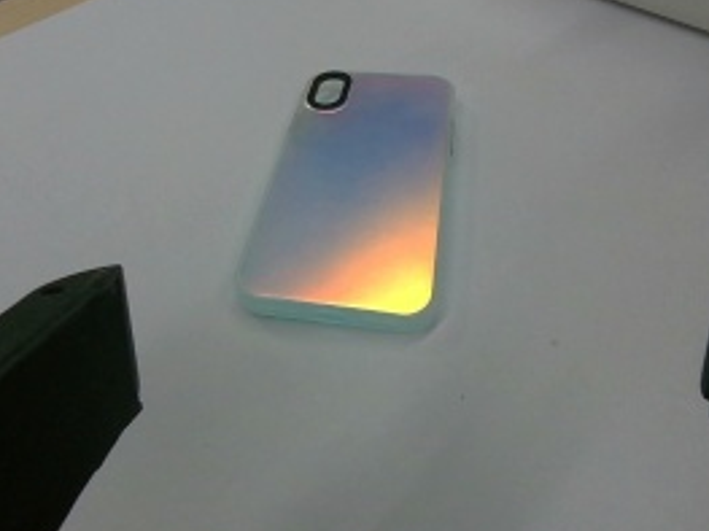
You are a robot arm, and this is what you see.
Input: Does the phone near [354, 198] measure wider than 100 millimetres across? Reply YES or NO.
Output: NO.
